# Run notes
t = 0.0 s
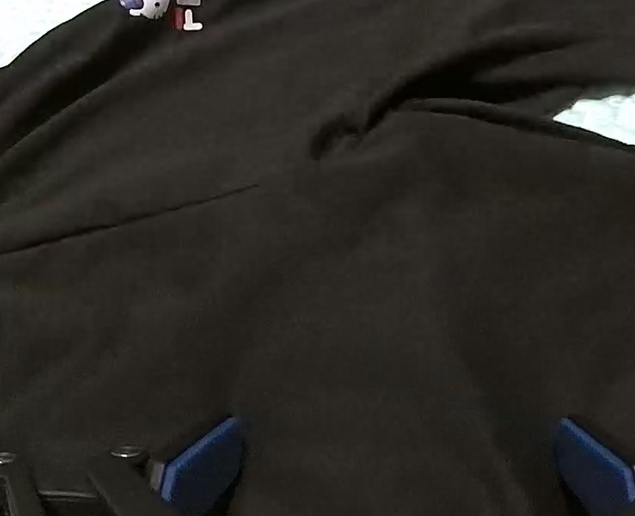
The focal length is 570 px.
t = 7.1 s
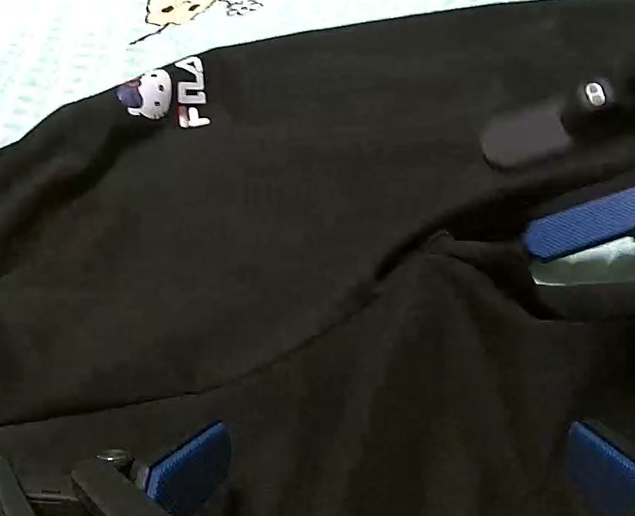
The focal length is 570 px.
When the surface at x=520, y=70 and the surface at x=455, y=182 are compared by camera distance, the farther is the surface at x=520, y=70.
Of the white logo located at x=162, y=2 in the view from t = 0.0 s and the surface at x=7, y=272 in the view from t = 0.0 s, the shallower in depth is the surface at x=7, y=272 in the view from t = 0.0 s.
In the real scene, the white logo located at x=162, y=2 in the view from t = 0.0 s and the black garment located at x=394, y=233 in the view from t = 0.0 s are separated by 230 mm, point to point.
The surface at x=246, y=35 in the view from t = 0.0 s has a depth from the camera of 306 mm.
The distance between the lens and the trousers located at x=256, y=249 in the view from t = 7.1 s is 241 mm.
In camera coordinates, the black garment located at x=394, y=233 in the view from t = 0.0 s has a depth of 183 mm.
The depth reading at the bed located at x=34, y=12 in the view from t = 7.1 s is 533 mm.
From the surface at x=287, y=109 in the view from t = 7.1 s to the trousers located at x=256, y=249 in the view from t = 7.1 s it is 114 mm.
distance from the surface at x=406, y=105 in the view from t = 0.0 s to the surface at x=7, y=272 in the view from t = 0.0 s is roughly 176 mm
